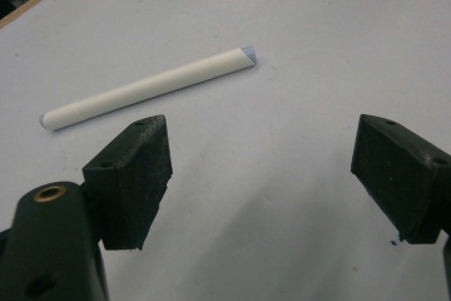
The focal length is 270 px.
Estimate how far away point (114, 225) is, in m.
0.076
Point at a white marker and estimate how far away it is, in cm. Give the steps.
Position in the image: (236, 59)
Endpoints: (42, 122), (255, 53)
Apparent span = sqrt((255 - 42)^2 + (122 - 53)^2) = 224 px
Real span ≈ 14.4 cm
Depth = focal length * real span / apparent span = 270 * 14.4 / 224 = 17.4 cm
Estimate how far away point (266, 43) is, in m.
0.180
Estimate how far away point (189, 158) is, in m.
0.145
